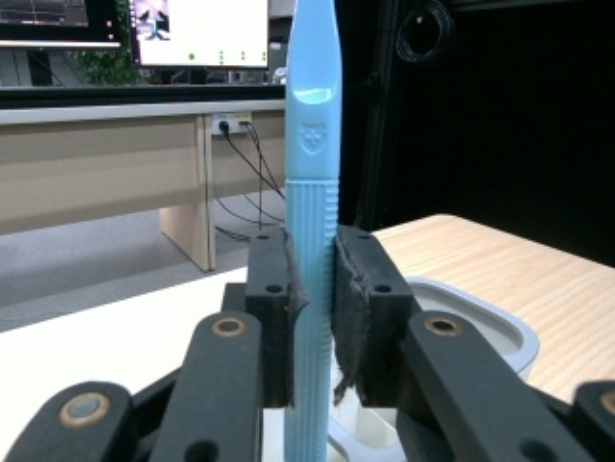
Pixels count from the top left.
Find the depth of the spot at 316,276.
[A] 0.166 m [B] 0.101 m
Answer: B
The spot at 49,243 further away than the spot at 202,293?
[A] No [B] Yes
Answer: B
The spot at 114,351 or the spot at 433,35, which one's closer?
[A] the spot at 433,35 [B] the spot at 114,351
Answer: B
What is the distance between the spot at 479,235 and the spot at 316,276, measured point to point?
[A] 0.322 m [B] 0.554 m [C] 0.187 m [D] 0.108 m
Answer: B
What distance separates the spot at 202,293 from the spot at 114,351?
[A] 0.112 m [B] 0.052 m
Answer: A
